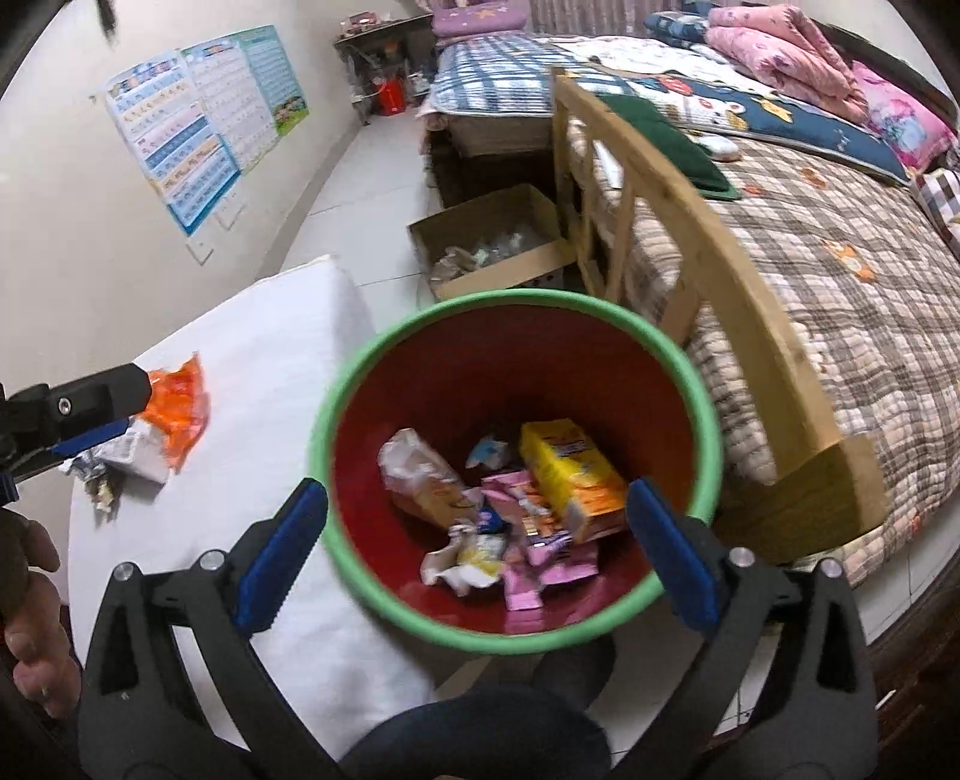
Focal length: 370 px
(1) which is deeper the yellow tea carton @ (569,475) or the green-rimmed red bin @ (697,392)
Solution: The yellow tea carton.
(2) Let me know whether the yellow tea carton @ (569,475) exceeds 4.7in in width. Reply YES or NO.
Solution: NO.
